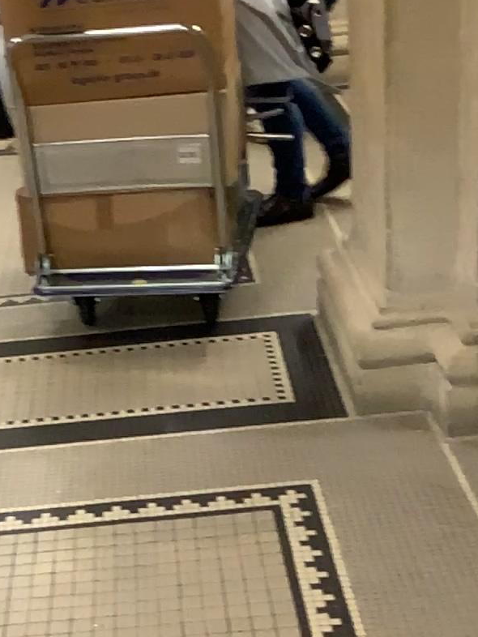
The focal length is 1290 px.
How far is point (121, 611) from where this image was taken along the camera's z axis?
2.56 metres

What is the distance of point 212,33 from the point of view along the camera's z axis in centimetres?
352

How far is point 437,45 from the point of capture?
300 centimetres

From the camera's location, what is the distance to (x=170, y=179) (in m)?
3.62

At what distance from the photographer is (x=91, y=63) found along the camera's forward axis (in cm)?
353

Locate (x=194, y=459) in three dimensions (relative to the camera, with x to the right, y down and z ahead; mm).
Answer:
(-108, 343, 3147)

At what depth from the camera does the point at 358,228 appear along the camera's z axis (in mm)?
3282

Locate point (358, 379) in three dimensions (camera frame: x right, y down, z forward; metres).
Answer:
(0.31, 0.16, 3.39)

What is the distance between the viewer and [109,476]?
3.08 metres

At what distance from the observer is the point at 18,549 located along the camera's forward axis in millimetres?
2795

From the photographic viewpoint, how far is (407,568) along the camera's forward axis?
2.64m
